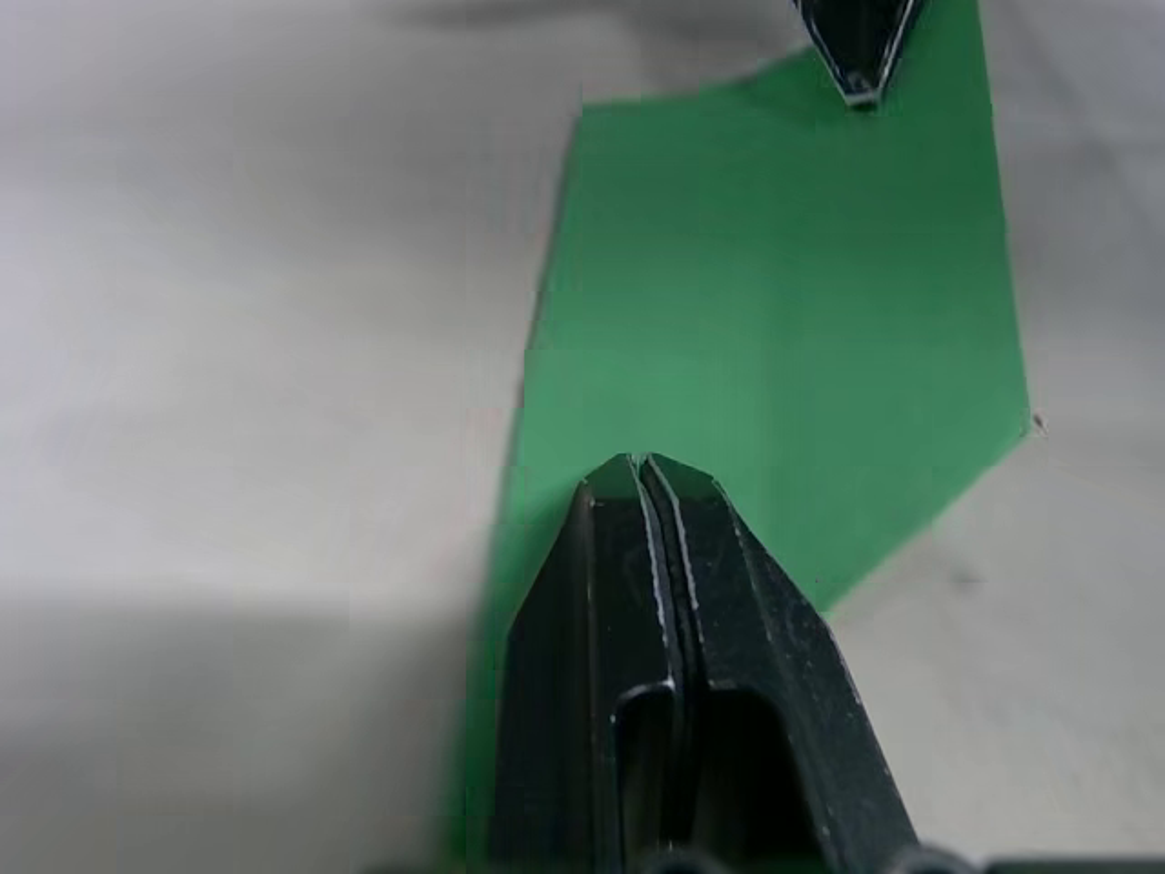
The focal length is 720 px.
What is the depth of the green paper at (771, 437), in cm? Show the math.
Real size ≈ 6.6 cm
Opposite edges: (525, 393), (978, 474)
Size in pixels = √((978 - 525)² + (474 - 393)²) = 460 px
Distance = focal length × real size / size in pixels = 720 × 6.6 / 460 = 10.3 cm
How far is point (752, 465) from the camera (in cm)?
10.1
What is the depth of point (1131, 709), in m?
0.090
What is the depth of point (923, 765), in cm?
8.8
